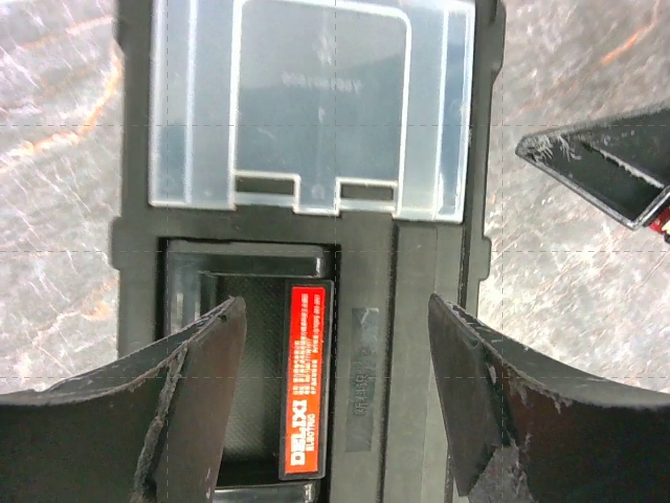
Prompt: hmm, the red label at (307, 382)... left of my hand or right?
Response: Left

